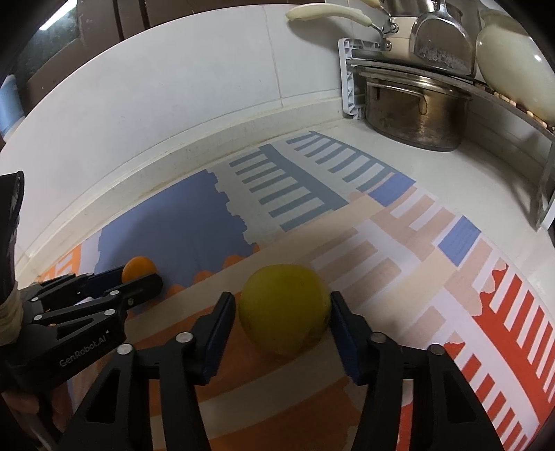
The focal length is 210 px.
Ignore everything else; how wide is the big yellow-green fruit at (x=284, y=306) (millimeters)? 44
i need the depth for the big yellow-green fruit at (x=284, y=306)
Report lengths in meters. 0.092
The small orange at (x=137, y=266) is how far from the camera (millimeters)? 144
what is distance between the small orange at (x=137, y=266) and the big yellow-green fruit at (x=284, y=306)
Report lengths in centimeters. 12.8
